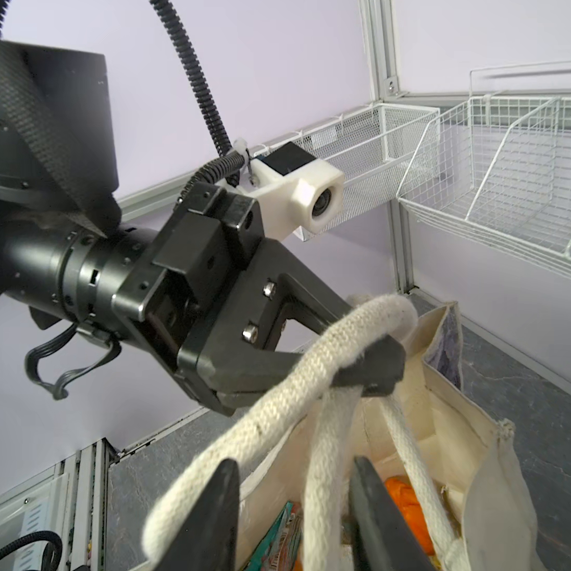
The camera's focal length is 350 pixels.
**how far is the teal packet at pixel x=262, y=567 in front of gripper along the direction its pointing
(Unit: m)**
0.115 meters or so.

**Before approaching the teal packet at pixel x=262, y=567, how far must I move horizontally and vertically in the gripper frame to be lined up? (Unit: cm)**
It's 2.5 centimeters to the left and 28.0 centimeters down in the gripper's frame.

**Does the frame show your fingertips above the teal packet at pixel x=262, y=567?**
Yes.

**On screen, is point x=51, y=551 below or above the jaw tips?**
In the image, point x=51, y=551 is below the jaw tips.

